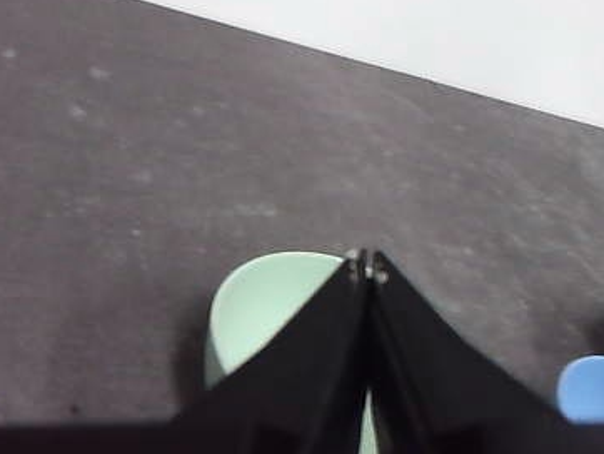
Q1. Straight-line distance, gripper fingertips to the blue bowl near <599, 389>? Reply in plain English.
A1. Distance is 35.2 centimetres.

